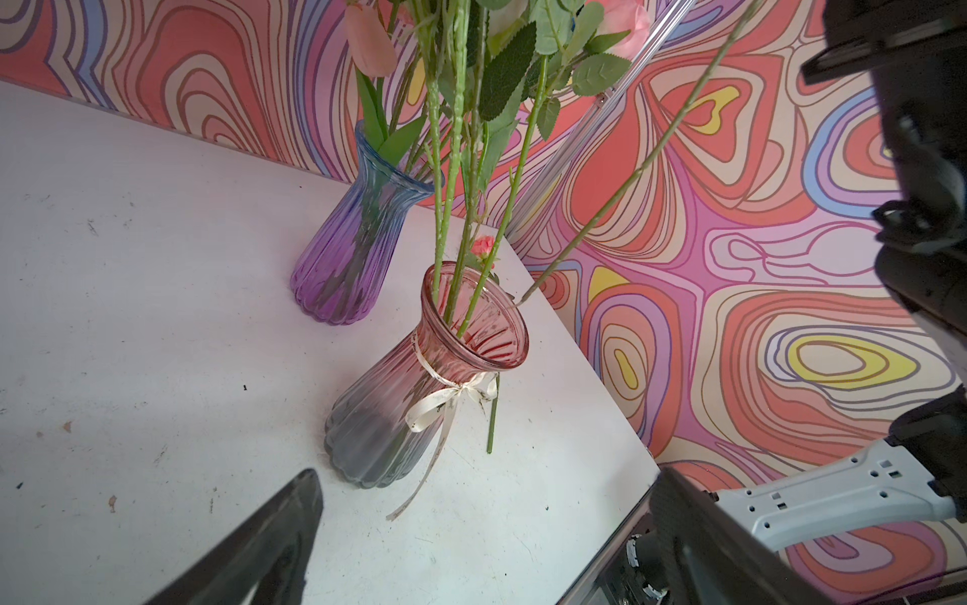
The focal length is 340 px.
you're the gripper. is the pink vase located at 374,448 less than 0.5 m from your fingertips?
Yes.

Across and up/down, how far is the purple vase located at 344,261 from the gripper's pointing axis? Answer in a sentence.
It's 0.159 m left and 0.052 m down in the gripper's frame.

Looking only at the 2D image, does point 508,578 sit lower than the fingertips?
Yes.

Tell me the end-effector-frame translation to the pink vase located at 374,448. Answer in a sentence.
In the end effector's own frame, reaching the pink vase located at 374,448 takes a move of 0.097 m left, 0.158 m down and 0.151 m forward.

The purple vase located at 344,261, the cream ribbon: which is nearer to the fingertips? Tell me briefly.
Nearer: the cream ribbon

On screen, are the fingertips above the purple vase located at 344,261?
No.

